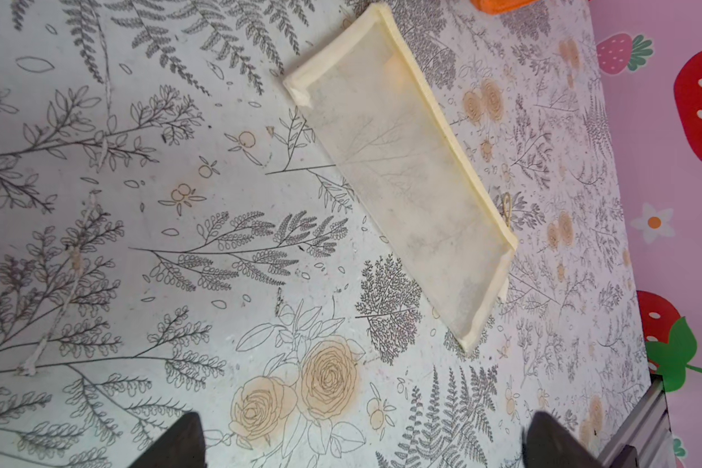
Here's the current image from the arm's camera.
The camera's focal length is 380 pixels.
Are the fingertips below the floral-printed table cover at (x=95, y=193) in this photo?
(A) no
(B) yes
B
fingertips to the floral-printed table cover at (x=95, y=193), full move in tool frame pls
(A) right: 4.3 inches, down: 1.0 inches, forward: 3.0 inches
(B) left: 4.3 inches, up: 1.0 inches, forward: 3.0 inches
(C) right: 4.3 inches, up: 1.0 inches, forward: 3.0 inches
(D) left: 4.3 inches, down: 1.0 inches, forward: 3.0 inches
B
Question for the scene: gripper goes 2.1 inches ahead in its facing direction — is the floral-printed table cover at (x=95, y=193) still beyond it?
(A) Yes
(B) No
A
